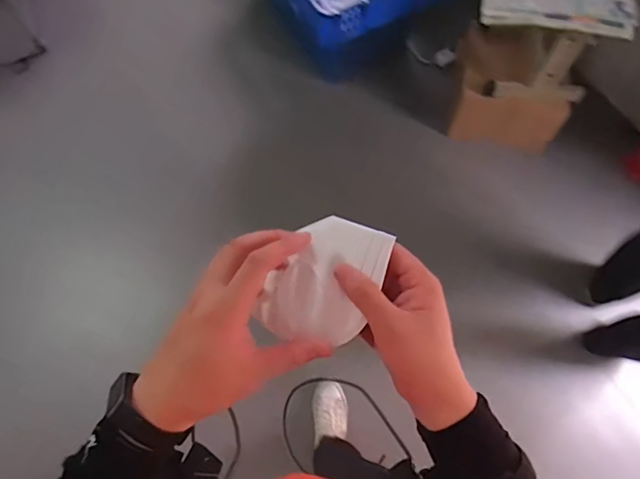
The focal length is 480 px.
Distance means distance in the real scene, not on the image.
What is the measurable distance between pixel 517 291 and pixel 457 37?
1023 millimetres

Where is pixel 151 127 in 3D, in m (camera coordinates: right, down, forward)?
(-0.713, -0.474, 2.021)

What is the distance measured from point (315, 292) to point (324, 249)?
0.037 metres

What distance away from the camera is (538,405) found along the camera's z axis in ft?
5.071

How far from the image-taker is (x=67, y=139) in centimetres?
180.8

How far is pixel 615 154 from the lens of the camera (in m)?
1.721

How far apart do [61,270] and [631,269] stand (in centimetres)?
202.2

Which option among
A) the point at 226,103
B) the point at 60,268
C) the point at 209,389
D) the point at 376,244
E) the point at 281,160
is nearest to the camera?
the point at 209,389

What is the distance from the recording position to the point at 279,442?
754 millimetres

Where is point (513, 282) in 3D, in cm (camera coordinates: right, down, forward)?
(69.3, 15.2, 170.4)

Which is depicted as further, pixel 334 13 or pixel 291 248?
pixel 334 13

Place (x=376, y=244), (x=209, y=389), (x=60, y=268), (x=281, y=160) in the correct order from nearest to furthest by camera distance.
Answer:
(x=209, y=389) → (x=376, y=244) → (x=60, y=268) → (x=281, y=160)

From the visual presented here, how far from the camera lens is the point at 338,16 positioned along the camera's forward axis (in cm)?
140.7

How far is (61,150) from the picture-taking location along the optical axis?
180.4 cm

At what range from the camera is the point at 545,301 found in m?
1.593

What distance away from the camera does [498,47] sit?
166.4cm

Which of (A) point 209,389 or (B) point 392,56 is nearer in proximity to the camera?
(A) point 209,389

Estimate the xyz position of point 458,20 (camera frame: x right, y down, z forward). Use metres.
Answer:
(0.542, -0.857, 1.862)

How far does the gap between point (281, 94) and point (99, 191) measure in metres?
0.925

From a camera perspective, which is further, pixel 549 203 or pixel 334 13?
pixel 549 203

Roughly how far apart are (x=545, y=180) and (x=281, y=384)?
1.700m

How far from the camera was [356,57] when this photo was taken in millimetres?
2186

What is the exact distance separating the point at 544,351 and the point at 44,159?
1897 millimetres
